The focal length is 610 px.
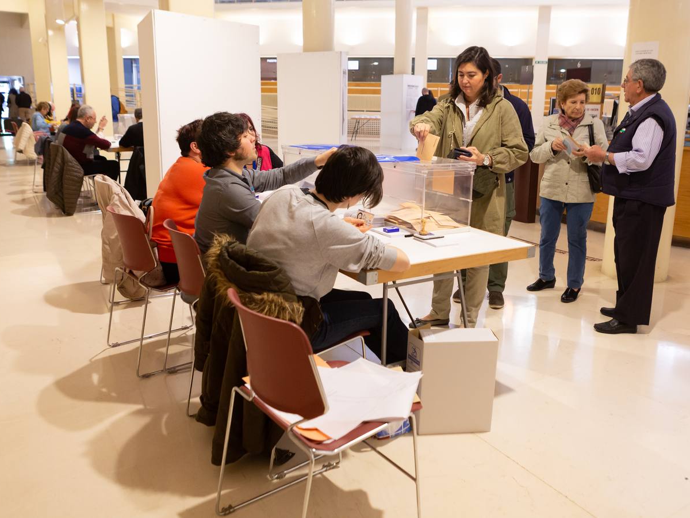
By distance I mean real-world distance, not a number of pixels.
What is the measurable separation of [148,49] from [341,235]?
3.61 m

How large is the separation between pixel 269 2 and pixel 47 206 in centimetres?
1359

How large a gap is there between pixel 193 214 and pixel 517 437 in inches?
78.5

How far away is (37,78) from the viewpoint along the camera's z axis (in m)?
18.4

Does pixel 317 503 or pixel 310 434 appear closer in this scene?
pixel 310 434

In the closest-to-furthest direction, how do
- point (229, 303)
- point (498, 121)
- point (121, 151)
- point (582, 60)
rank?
point (229, 303)
point (498, 121)
point (121, 151)
point (582, 60)

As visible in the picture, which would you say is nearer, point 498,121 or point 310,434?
point 310,434

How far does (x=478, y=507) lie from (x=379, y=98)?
19.2 metres

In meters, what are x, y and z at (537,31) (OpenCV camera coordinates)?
(5.36, -6.31, 16.83)

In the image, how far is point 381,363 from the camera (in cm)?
263

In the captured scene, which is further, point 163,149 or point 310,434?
point 163,149

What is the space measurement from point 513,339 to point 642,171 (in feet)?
3.93

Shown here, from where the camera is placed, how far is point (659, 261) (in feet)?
15.6

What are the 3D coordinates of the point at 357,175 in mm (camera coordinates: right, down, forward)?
(46, -290, 2140)

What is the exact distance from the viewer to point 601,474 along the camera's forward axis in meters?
2.29

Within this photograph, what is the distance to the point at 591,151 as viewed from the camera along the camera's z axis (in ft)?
11.6

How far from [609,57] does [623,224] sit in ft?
54.2

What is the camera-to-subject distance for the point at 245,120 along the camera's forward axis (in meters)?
3.12

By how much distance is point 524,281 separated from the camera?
4732 mm

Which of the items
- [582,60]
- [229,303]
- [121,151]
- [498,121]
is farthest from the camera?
[582,60]

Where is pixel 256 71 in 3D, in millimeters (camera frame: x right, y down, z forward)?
(-766, -1633, 5365)

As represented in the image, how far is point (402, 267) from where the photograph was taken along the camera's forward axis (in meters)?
2.26

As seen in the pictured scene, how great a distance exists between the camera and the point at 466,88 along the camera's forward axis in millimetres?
3335
